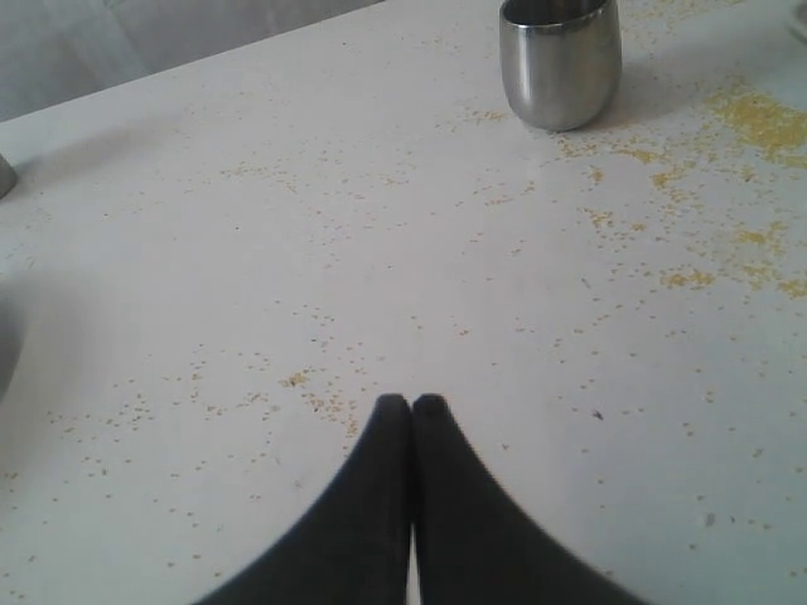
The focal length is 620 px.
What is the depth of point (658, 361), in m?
0.266
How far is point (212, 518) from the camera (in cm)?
26.1
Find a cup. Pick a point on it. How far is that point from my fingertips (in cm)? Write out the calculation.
Where the fingertips would meet: pixel (410, 440), depth ≈ 12.0 cm
Cup: pixel (561, 44), depth ≈ 35.7 cm
Forward = object depth - fingertip depth = 35.7 - 12.0 = 23.7 cm
Right of the fingertips ≈ 9.0 cm
Down from the fingertips ≈ -16.3 cm
Distance = √(forward² + right² + down²) = √(23.7² + 9.0² + (-16.3)²) = 30.1 cm
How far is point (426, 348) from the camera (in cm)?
30.2
